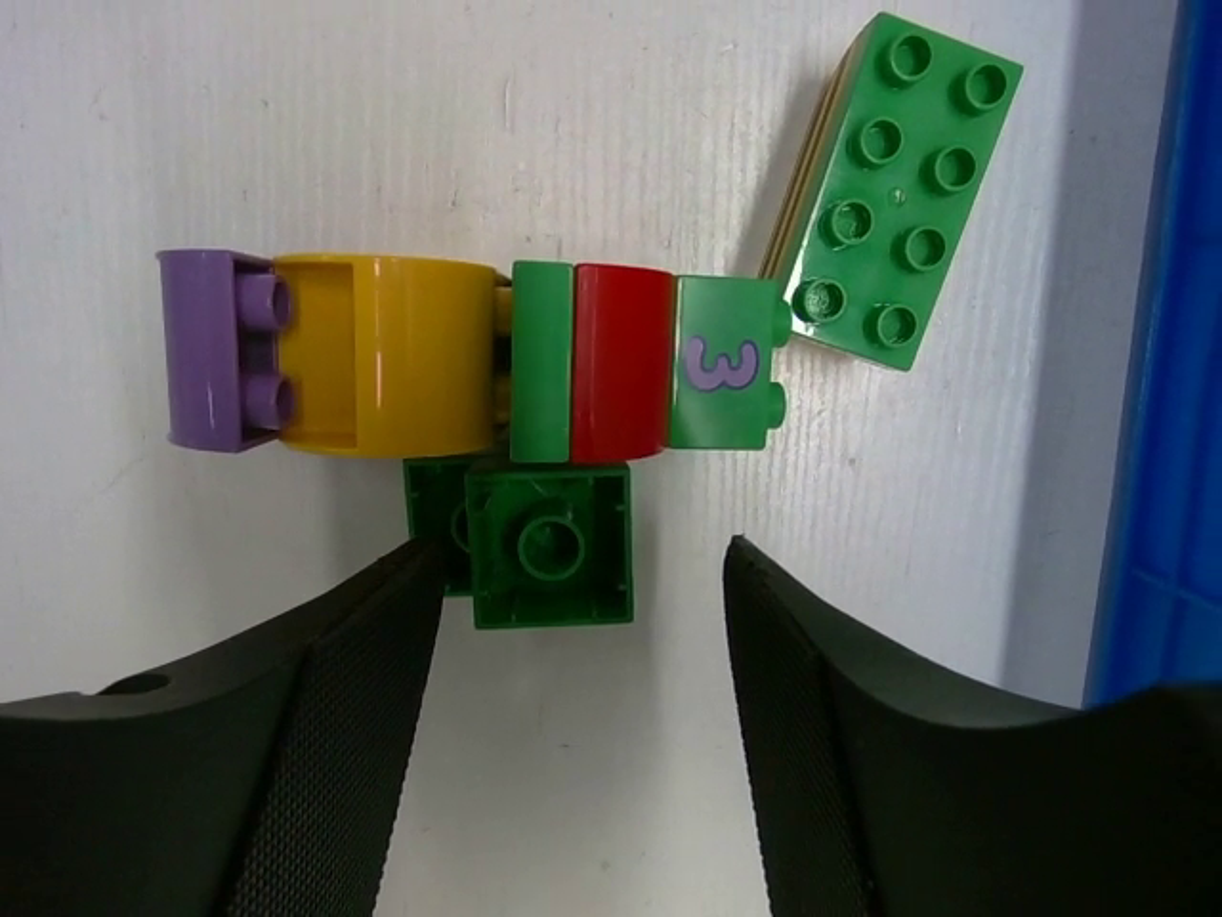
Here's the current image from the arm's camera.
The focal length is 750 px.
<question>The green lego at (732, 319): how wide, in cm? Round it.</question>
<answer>2 centimeters</answer>
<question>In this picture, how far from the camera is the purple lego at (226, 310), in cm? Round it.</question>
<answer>12 centimeters</answer>
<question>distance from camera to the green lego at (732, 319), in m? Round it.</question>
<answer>0.14 meters</answer>
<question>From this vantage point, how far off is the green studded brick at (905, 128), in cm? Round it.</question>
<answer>15 centimeters</answer>
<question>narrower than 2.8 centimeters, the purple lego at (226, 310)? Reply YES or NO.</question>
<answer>YES</answer>
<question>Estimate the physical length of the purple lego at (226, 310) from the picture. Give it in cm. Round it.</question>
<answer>3 centimeters</answer>
